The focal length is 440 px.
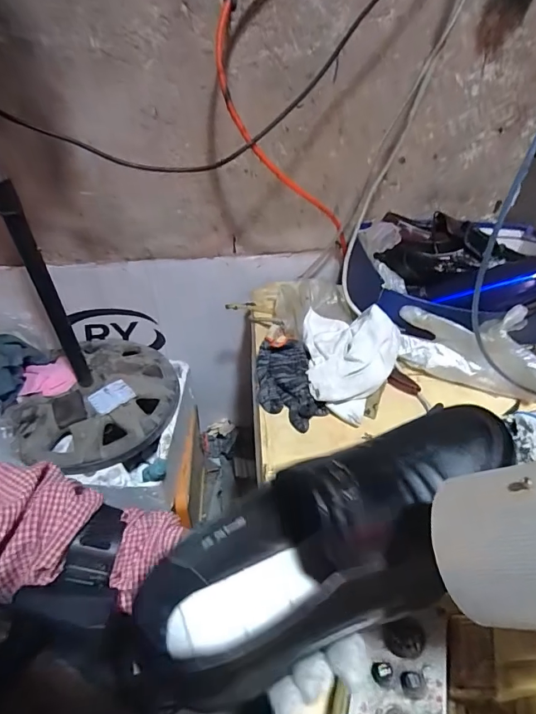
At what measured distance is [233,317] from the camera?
0.875 meters

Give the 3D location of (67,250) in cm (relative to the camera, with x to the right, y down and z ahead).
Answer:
(-36.4, -19.2, 79.9)

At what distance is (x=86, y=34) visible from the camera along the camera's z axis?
580 mm

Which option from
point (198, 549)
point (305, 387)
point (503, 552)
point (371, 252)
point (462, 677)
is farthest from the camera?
point (371, 252)

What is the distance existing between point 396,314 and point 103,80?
0.523 meters

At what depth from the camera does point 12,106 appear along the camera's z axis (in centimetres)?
62.7

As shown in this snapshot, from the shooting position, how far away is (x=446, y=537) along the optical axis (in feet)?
0.593

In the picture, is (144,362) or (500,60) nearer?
(500,60)

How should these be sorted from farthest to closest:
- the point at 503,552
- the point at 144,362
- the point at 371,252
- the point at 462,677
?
1. the point at 144,362
2. the point at 371,252
3. the point at 462,677
4. the point at 503,552

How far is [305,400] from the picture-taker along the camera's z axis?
580mm

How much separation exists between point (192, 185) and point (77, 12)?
9.60 inches

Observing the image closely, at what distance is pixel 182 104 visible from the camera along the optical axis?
0.640m

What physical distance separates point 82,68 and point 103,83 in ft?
0.131

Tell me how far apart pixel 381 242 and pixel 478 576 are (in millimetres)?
597

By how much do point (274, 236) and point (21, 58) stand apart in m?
0.436

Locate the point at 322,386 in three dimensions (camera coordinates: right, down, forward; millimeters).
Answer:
(71, 40, 576)

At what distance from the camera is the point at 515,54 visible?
631 mm

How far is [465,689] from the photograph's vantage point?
1.031ft

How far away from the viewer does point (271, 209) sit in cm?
75.7

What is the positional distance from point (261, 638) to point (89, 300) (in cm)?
75.0

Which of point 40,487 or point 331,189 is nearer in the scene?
point 40,487

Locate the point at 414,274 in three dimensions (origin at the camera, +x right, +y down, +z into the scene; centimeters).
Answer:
(22.4, -12.5, 67.8)
